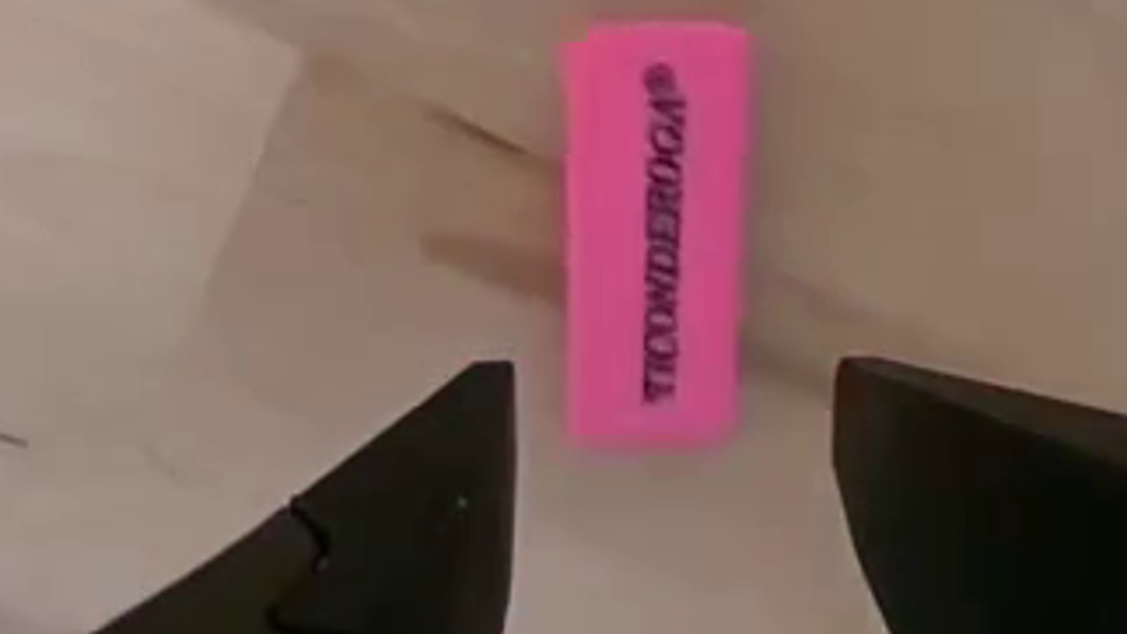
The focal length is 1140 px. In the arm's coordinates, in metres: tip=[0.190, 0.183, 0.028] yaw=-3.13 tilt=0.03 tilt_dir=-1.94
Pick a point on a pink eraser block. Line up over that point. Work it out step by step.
Pink eraser block: at (652, 71)
Going straight down, the gripper lands at: (670, 300)
Error right in the image ≈ -0.003 m
Error up in the image ≈ 0.027 m
Image right, in the arm's axes = (cos(yaw), sin(yaw)) = (cos(-3.13), sin(-3.13)) = (-1.000, -0.012)
Image up, in the arm's axes = (-sin(yaw), cos(yaw)) = (0.012, -1.000)
Move = error right · image right + error up · image up = -0.003 · (-1.000, -0.012) + 0.027 · (0.012, -1.000) = (0.003, -0.027) m
New position = tip + move = (0.190, 0.183) + (0.003, -0.027) = (0.193, 0.156) m
Length of the move = √(0.003² + (-0.027)²) = 0.027 m
Lined up before the move (within 0.02 m)? 0.027 ≥ 0.02, so no
